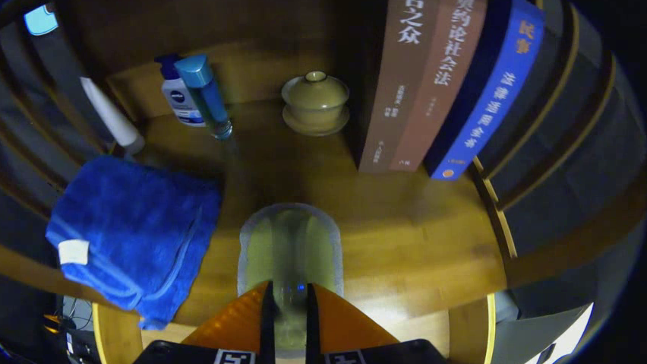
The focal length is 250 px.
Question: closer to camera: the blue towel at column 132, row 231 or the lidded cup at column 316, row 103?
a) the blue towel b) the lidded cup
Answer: a

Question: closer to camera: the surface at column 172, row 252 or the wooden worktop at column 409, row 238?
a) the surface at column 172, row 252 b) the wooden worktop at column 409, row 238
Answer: a

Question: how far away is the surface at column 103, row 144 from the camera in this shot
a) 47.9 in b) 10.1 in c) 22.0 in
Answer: b

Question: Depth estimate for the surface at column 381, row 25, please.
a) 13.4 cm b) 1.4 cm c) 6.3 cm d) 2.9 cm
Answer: a

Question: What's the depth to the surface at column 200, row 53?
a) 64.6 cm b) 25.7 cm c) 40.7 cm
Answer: b

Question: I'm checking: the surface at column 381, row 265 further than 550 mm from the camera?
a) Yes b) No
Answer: b

